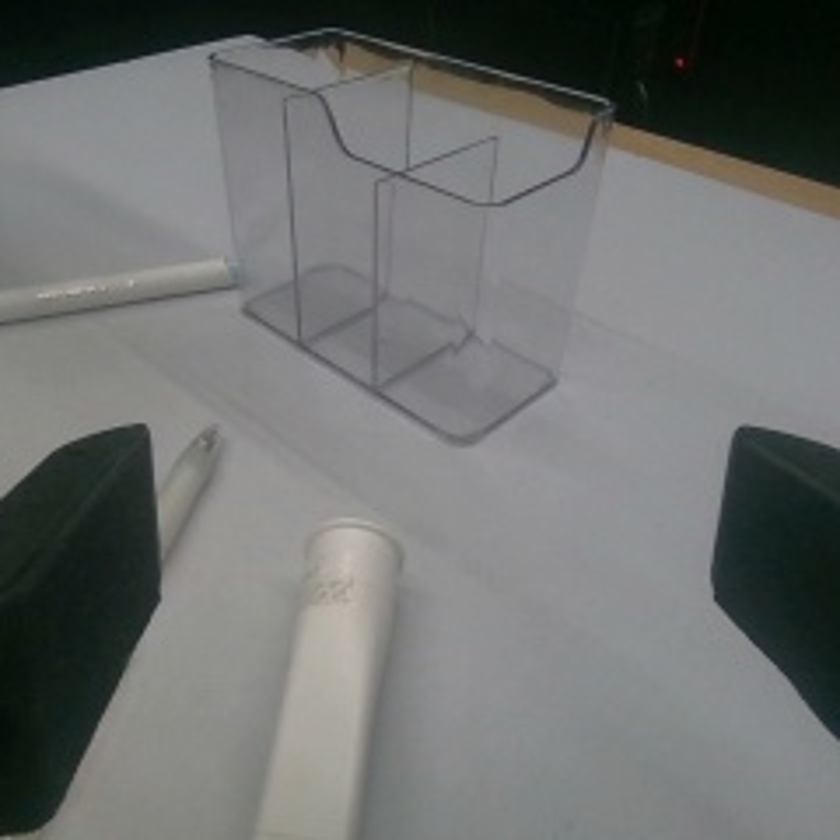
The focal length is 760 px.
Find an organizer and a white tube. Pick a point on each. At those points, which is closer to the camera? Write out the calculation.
Organizer: at (442, 323), depth ≈ 23.5 cm
White tube: at (320, 754), depth ≈ 15.4 cm
Compare the depths: 15.4 < 23.5
Closer to the camera: white tube
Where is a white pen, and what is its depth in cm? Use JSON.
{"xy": [57, 299], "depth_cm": 31.7}
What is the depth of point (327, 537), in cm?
19.5
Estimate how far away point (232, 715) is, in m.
0.183
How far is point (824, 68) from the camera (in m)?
1.559
